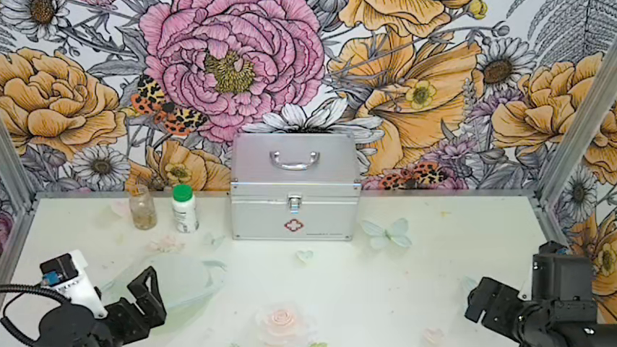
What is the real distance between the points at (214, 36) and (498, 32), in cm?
50.7
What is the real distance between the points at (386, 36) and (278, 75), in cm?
21.0
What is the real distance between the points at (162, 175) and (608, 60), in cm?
91.6
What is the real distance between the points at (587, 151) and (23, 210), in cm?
124.0
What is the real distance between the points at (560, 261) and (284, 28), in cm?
61.0
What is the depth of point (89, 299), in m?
0.676
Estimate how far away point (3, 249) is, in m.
1.205
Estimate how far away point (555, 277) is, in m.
0.651
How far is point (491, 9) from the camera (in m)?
0.955
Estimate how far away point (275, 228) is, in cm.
112.5
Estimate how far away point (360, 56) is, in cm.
101.8
